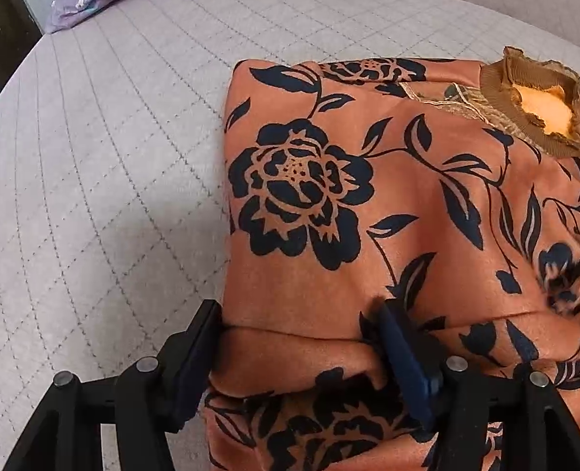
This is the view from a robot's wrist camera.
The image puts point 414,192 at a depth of 12.2 centimetres.
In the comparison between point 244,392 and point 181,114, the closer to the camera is point 244,392.
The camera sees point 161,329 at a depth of 13.1 centimetres.
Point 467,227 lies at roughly 10.4 centimetres from the camera.
